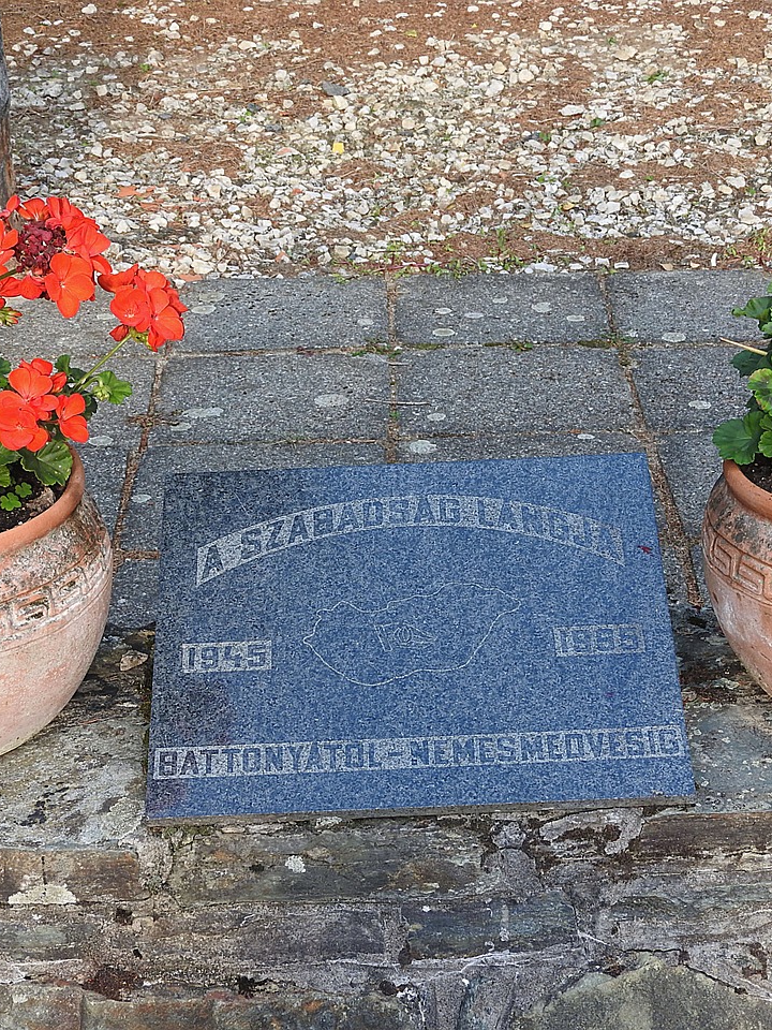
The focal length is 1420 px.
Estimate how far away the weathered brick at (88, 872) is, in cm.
229.7
